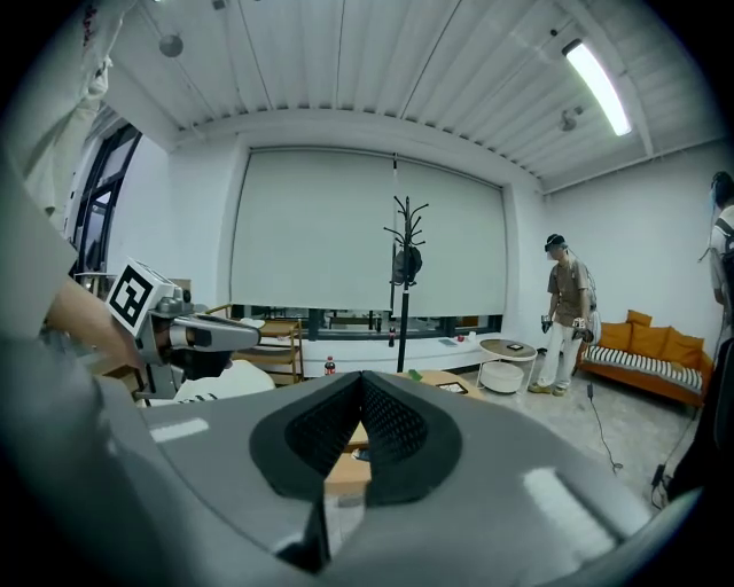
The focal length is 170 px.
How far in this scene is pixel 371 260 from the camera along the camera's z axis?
1.77m

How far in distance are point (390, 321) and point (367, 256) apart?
77.3 cm

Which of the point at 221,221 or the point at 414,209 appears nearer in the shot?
the point at 221,221

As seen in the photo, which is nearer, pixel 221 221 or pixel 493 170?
pixel 221 221

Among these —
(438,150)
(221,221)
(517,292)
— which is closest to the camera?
(221,221)

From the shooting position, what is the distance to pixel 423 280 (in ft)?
6.05

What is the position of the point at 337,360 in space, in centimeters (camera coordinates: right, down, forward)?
(-22.1, 71.4, 153.0)

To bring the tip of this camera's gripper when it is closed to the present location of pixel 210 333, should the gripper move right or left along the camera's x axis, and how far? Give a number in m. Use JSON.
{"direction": "left", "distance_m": 0.164}

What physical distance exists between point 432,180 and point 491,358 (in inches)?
91.39

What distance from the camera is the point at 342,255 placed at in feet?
5.66

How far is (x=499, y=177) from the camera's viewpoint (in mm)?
1799

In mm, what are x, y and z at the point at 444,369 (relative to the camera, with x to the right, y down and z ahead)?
(914, 945, 1691)

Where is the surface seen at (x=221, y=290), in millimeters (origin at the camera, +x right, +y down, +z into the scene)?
(-1383, 66, 1450)

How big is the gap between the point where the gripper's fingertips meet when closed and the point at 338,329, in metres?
1.88

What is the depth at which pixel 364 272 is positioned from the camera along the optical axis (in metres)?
1.76

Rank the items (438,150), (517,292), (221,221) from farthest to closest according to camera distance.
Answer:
1. (517,292)
2. (438,150)
3. (221,221)

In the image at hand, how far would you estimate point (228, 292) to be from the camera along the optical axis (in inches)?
61.35

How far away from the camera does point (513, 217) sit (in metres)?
1.86

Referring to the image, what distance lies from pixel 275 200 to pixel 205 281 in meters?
1.09

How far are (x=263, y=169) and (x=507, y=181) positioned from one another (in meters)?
3.22

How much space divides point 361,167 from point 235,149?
1.42 meters

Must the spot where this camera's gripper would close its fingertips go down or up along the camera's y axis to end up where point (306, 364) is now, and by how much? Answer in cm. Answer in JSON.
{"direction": "down", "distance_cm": 69.9}

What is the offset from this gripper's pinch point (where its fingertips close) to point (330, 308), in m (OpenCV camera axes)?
(-0.303, 0.200, 1.627)

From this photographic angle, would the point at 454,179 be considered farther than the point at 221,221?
Yes

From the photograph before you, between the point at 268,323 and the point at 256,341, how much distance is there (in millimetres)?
1304

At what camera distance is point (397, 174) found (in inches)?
69.84

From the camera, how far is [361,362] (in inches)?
61.79
